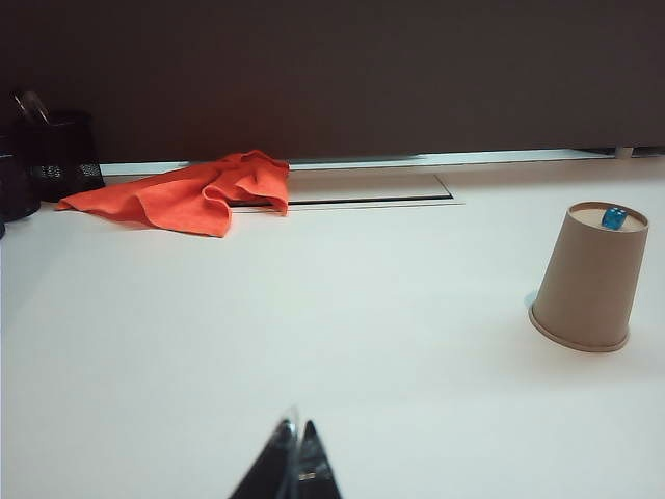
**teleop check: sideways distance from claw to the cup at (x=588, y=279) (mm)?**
My estimate is 180 mm to the right.

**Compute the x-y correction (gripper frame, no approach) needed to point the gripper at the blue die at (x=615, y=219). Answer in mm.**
It's 195 mm to the right and 60 mm down in the gripper's frame.

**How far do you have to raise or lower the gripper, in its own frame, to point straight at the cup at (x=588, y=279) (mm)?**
The TCP, moving up or down in the gripper's own frame to center on the cup at (x=588, y=279), needs to go 99 mm down.

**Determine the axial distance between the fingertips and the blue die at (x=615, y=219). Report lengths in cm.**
Roughly 23.3 cm.

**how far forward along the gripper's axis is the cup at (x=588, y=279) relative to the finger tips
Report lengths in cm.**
About 21.8 cm along the axis.

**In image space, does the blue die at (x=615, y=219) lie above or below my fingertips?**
In the image, the blue die at (x=615, y=219) is above the fingertips.

